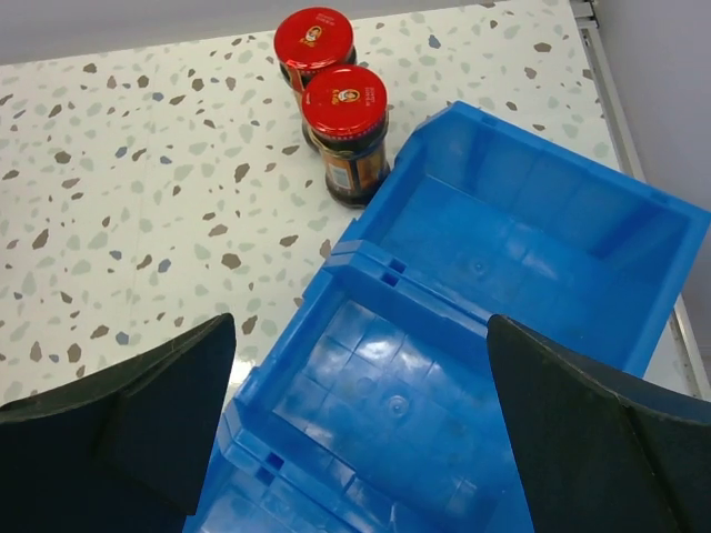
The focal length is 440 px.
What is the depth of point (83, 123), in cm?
51.3
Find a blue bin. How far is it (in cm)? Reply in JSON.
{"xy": [500, 219], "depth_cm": 43.0}
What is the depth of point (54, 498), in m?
0.07
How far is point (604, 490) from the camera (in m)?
0.08
